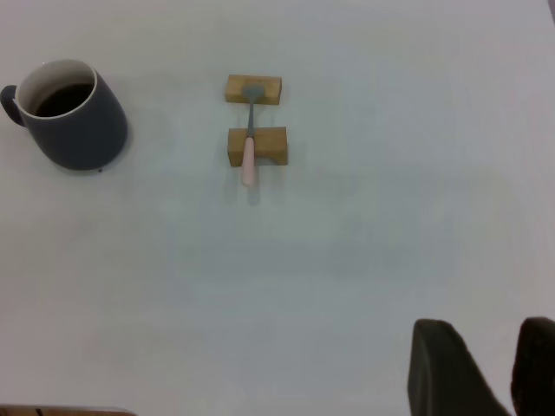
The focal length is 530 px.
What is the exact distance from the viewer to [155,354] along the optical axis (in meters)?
0.465

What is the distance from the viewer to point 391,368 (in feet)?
1.482

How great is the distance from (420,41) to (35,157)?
0.452m

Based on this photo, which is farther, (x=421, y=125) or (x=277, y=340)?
(x=421, y=125)

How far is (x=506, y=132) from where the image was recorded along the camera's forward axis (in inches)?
22.05

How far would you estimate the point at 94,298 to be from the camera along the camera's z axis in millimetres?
491

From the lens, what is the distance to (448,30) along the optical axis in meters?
0.630

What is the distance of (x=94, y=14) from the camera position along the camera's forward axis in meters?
0.666

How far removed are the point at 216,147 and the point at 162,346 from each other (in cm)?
21.5

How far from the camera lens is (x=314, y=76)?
0.606 metres

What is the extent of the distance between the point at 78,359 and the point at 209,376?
0.384ft

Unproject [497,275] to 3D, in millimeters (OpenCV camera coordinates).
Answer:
(205, 58, 487)

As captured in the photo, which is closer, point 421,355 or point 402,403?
point 421,355

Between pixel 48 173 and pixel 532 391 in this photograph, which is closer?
pixel 532 391

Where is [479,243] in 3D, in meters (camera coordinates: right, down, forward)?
(0.195, 0.030, 0.502)

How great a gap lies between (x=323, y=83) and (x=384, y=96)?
0.228 ft

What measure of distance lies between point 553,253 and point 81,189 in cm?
46.6

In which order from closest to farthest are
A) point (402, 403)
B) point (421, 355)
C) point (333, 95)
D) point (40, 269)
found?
1. point (421, 355)
2. point (402, 403)
3. point (40, 269)
4. point (333, 95)

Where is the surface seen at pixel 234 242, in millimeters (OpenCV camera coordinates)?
(-37, 29, 512)

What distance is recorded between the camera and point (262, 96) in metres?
0.581

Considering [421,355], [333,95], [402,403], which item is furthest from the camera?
[333,95]

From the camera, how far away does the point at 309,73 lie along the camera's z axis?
1.996 feet

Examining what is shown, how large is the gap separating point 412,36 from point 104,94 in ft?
1.177
